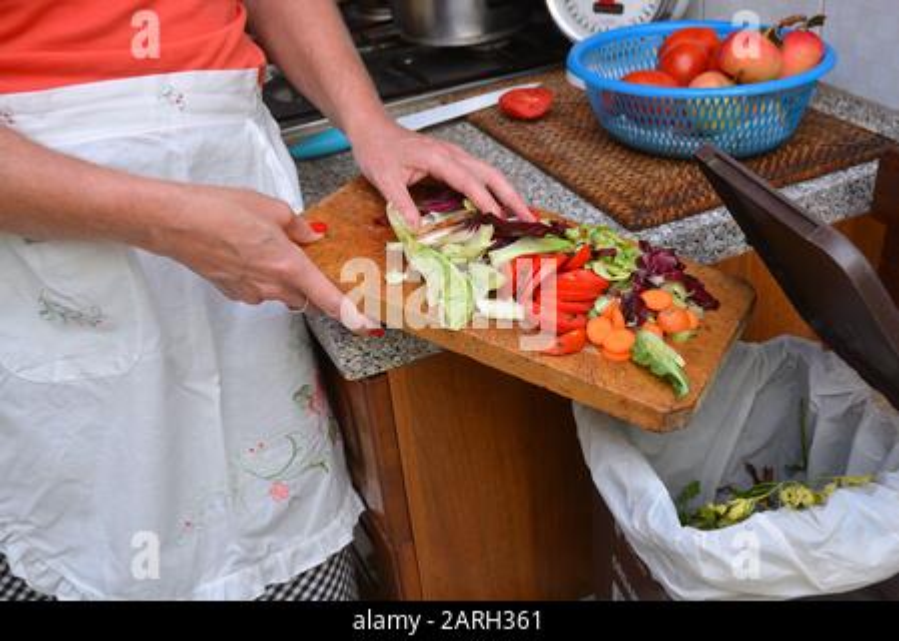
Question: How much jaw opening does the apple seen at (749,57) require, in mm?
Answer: approximately 66 mm

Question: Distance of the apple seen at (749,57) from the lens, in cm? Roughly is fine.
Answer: approximately 147 cm

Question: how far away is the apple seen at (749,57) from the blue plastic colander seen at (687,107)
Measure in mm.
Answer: approximately 90 mm

